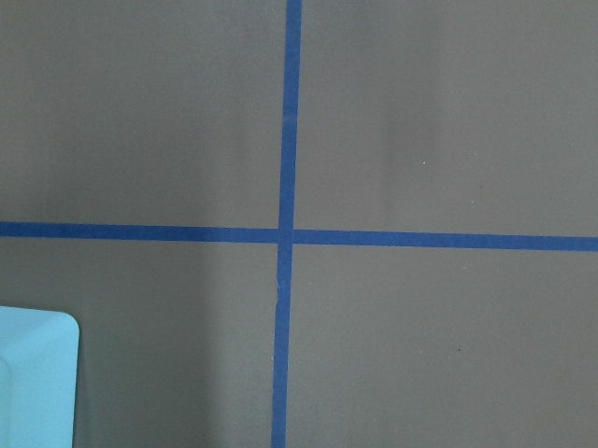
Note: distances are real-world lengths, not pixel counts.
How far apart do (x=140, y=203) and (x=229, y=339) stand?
0.11 meters

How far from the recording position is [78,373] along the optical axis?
0.30 m

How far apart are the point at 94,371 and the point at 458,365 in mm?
256

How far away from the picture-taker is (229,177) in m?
0.29

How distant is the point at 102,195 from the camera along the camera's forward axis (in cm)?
28.7

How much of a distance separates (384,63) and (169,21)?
0.14 meters

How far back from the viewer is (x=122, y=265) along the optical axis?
0.29m

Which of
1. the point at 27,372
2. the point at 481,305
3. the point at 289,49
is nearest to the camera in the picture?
the point at 27,372

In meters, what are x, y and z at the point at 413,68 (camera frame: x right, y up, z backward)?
(0.077, 0.104, -0.290)

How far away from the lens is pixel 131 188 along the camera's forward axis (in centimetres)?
28.8

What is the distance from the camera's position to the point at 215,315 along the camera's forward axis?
0.979ft

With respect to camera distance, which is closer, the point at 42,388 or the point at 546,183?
the point at 42,388

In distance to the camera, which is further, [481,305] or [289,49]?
[481,305]

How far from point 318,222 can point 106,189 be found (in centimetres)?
14.4

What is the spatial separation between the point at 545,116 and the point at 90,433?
1.268ft

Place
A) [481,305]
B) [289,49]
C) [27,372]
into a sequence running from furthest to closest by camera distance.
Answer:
[481,305] → [289,49] → [27,372]

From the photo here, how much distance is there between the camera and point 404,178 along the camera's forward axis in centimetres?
29.7

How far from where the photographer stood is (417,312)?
1.002 feet

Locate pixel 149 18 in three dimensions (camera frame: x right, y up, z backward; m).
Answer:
(-0.097, 0.133, -0.279)

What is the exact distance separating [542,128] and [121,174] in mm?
289

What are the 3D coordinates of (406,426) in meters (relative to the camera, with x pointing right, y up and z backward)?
(0.078, -0.148, -0.312)

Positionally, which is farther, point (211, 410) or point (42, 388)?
point (211, 410)

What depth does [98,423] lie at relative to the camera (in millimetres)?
301
